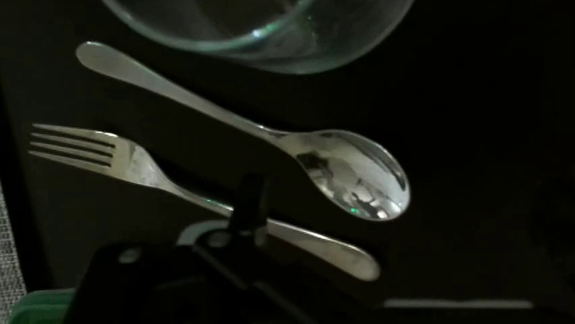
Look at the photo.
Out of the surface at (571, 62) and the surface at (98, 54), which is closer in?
the surface at (571, 62)
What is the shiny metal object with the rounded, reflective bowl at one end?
It is a metal spoon.
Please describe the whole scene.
A metal fork and a metal spoon lie side by side, with a clear glass vessel partly in view at the top. The lighting is dim, and dark gripper parts cover some of the lower area. A bit of something green shows in the bottom left corner.
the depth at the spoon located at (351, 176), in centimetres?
approximately 21.1 cm
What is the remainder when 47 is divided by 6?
The remainder is 5.
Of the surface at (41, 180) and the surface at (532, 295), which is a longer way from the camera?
the surface at (41, 180)
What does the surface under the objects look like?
It is a dark, nearly black surface.
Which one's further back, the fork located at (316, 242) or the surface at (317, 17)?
the fork located at (316, 242)
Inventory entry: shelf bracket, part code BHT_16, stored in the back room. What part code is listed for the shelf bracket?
BHT_16
